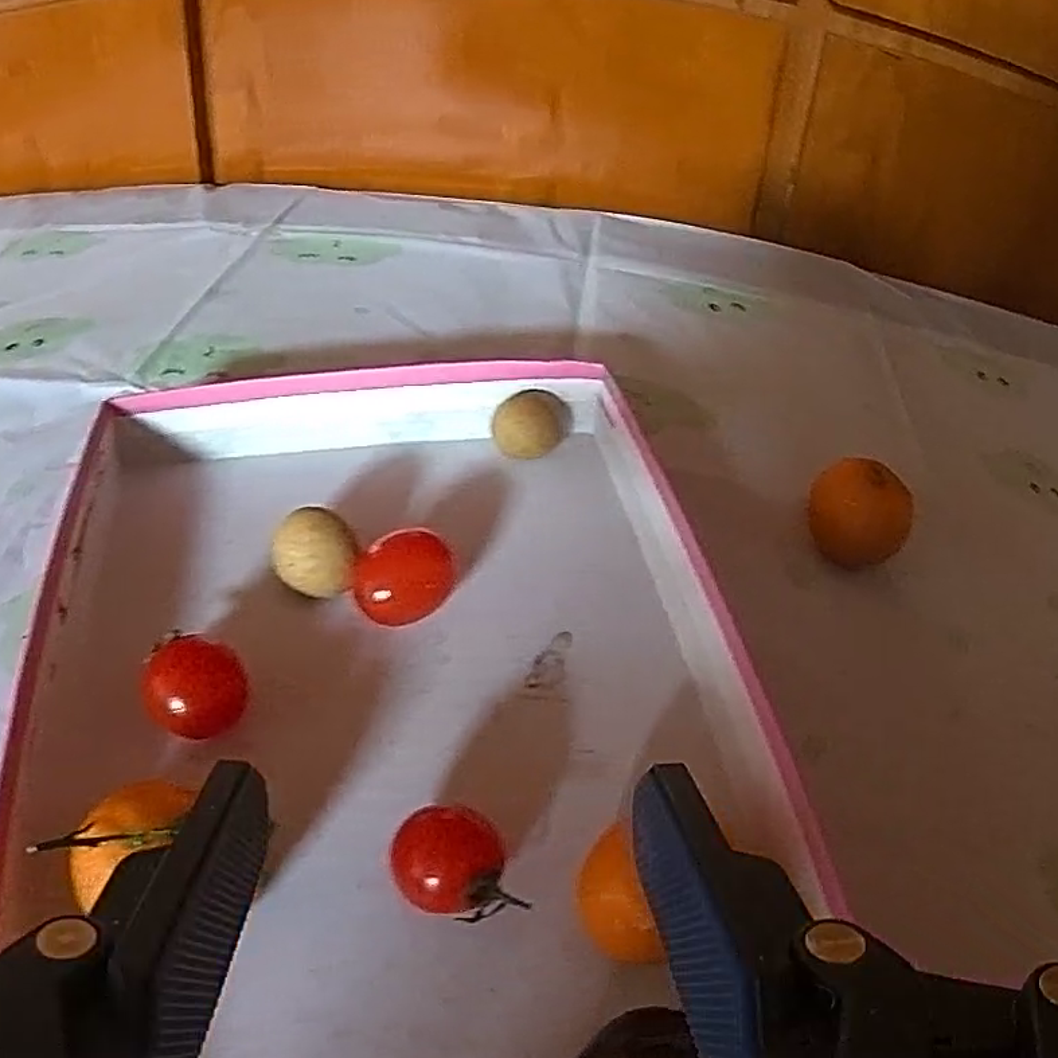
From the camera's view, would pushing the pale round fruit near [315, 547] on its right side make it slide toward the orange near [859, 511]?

No

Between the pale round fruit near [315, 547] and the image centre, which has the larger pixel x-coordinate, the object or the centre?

The centre

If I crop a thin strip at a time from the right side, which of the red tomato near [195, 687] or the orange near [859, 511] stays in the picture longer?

The red tomato

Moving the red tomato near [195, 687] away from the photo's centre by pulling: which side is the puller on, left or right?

Left

